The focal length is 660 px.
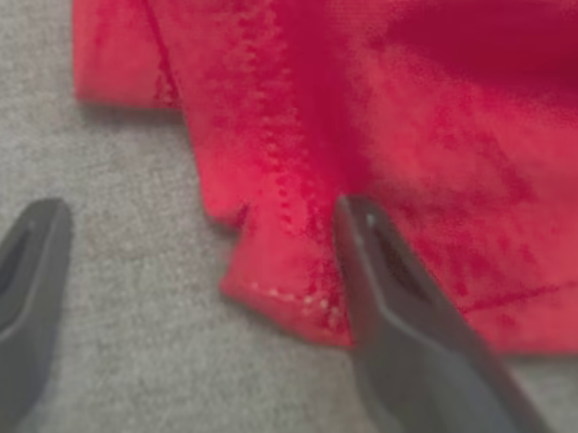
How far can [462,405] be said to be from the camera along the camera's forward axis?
0.237ft

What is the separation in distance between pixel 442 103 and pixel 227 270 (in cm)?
3.7

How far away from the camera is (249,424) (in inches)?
3.60

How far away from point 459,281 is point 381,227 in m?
0.013

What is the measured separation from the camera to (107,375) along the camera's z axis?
9.1cm

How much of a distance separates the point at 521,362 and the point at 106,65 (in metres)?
0.074

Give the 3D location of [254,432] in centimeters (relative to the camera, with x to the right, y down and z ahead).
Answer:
(-0.5, 2.8, 9.1)

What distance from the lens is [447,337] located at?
7.8 centimetres

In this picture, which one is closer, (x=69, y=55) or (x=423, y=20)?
(x=423, y=20)

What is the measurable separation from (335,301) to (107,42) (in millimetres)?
51

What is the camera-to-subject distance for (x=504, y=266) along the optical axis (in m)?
0.093

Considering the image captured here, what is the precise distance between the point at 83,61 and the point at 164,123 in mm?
17

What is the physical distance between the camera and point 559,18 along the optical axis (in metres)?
0.085

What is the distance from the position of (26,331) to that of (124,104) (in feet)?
0.134

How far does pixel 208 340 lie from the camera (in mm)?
95

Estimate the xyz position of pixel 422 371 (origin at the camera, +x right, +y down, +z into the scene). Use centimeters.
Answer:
(1.4, 1.7, 7.7)

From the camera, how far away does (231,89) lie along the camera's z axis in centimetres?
9.4

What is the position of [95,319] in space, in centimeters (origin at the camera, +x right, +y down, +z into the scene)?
(-2.7, 1.4, 9.3)

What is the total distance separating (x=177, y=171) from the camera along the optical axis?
4.11 inches
